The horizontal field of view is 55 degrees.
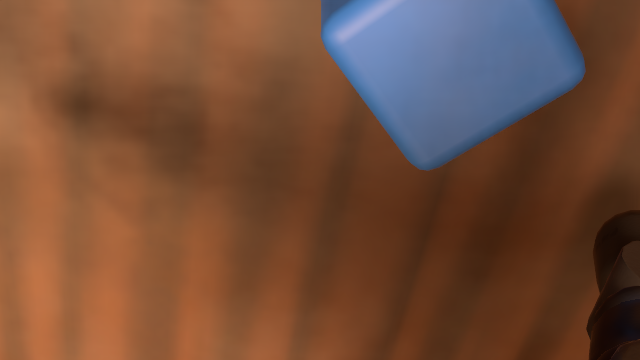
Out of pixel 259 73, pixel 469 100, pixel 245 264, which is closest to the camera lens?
pixel 469 100

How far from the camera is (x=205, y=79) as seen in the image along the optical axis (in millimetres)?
159

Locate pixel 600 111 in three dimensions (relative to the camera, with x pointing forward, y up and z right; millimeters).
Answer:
(163, 18, 75)

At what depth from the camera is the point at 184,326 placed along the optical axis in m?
0.203

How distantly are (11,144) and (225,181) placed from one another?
59 mm

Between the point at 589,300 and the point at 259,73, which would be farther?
the point at 589,300

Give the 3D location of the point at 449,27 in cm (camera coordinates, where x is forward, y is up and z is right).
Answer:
(11.1, 2.8, 2.4)

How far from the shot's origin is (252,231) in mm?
183

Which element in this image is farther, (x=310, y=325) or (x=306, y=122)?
(x=310, y=325)

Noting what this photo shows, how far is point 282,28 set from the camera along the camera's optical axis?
0.498 ft

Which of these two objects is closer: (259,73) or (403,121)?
(403,121)

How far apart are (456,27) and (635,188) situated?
3.81 inches

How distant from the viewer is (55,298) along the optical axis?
19.7 cm

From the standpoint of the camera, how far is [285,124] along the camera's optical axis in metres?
0.165

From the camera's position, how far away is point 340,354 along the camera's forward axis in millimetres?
209

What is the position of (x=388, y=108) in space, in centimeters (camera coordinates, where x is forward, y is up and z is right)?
(12.0, 1.4, 1.3)

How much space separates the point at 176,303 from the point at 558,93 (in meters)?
0.135

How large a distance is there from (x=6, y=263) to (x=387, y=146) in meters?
0.123

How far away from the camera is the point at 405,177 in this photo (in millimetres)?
174

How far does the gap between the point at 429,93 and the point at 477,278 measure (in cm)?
9.3

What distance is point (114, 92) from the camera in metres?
0.160

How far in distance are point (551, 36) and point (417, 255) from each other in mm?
91

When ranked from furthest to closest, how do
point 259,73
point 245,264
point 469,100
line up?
point 245,264 > point 259,73 > point 469,100
